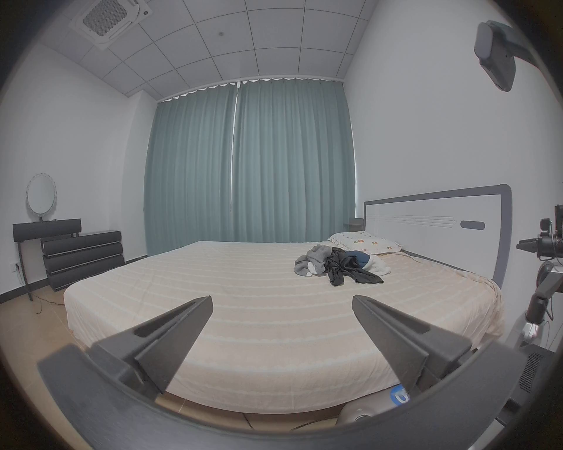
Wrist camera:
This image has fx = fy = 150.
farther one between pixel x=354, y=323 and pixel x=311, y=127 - Pixel x=311, y=127
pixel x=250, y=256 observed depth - 110.1 cm
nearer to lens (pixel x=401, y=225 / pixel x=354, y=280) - Pixel x=354, y=280
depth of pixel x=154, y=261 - 85.9 cm
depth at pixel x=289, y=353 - 28.5 cm
